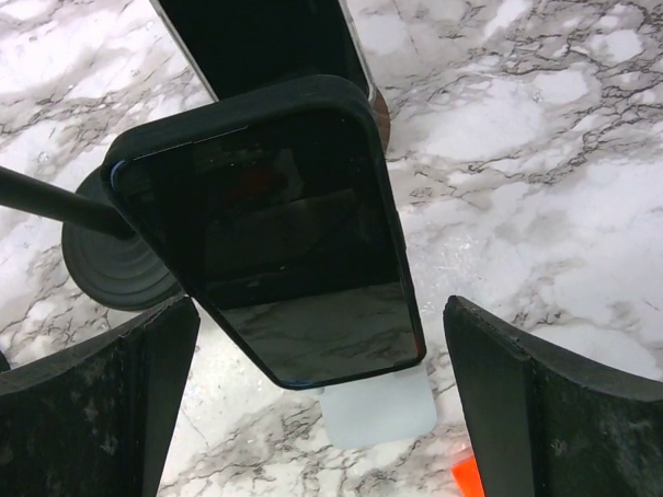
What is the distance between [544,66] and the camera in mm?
272

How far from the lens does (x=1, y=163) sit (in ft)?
1.110

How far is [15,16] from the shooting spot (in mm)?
361

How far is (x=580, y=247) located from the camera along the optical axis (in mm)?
250

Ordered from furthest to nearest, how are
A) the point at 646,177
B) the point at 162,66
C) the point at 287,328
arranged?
the point at 162,66
the point at 646,177
the point at 287,328

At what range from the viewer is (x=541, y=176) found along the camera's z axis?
0.856 feet

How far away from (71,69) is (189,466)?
313 millimetres

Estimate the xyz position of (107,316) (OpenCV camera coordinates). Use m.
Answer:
(-0.157, 0.048, 0.299)

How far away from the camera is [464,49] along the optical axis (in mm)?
283

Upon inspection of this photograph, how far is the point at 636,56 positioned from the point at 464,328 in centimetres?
24.8

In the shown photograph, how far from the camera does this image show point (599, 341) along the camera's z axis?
240 millimetres

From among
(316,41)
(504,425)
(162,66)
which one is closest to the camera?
(504,425)

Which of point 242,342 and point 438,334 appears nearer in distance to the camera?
point 242,342

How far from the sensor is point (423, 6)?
0.294 meters

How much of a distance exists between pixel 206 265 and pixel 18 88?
331 millimetres

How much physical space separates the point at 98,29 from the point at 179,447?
325 mm

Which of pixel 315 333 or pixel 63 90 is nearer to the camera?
pixel 315 333

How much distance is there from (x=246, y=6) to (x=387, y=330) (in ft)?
0.490

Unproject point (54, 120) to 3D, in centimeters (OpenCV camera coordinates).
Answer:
(-21.8, -10.0, 33.6)

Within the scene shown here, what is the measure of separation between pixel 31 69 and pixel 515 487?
0.432 meters

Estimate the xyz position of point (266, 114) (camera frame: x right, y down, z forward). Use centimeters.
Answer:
(-1.5, -3.1, 10.1)

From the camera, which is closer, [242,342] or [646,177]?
[242,342]

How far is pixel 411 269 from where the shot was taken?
26.6 cm
